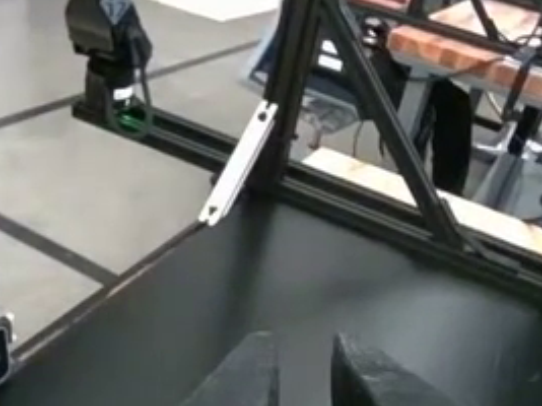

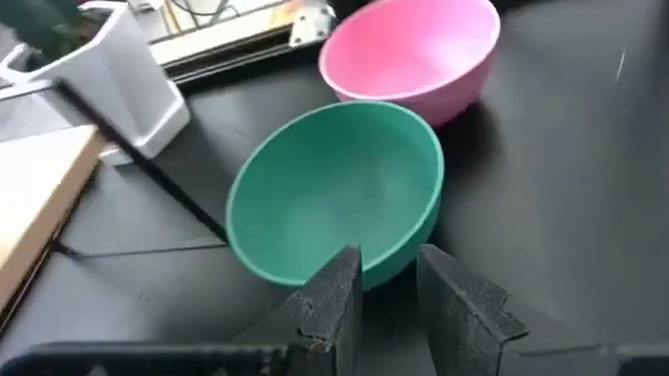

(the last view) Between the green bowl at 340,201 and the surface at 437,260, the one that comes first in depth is the surface at 437,260.
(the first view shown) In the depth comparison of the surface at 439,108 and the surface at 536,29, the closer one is the surface at 536,29.
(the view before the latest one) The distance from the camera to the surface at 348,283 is 0.64 m.
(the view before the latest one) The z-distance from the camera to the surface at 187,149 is 0.82 m.
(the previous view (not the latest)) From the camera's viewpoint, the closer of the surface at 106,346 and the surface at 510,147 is the surface at 106,346.
